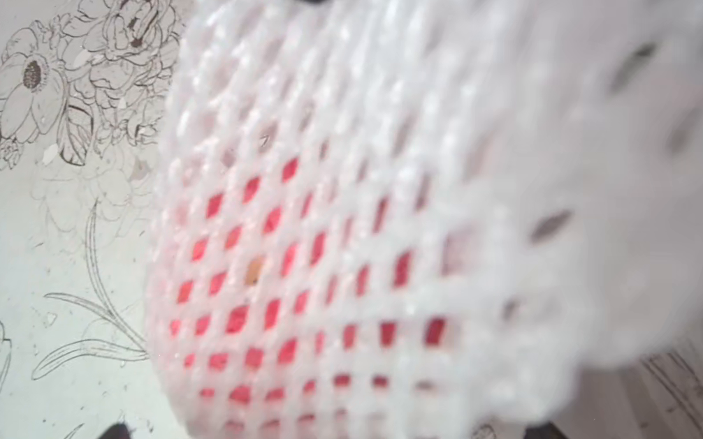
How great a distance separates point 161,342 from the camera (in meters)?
0.093

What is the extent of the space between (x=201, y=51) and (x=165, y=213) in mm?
29

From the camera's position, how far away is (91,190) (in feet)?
0.747

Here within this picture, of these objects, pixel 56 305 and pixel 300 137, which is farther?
pixel 56 305

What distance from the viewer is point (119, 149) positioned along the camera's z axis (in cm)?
22.9

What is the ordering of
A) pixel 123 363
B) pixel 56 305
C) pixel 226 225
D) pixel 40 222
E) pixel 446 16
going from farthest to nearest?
pixel 40 222
pixel 56 305
pixel 123 363
pixel 226 225
pixel 446 16

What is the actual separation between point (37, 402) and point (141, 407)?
0.192 feet

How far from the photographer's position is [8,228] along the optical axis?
0.244 metres

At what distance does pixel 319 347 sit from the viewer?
0.257 ft

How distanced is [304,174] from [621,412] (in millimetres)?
111

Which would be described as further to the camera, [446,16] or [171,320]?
[171,320]

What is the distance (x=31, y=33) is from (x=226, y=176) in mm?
302

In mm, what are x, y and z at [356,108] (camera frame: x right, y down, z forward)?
(1, -16, 69)

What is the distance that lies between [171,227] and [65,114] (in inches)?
8.51

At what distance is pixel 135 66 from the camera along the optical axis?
24.3 cm

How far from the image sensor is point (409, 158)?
0.218ft

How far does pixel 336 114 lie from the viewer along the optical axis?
70mm

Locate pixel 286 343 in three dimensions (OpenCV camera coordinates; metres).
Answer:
(-0.011, 0.019, 0.081)

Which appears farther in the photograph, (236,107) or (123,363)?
(123,363)

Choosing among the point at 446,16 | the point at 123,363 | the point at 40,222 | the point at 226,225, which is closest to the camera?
the point at 446,16

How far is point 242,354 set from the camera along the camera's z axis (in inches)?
3.33

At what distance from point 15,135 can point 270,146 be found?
26.7 cm

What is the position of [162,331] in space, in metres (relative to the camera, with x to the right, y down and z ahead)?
(-0.037, 0.020, 0.092)
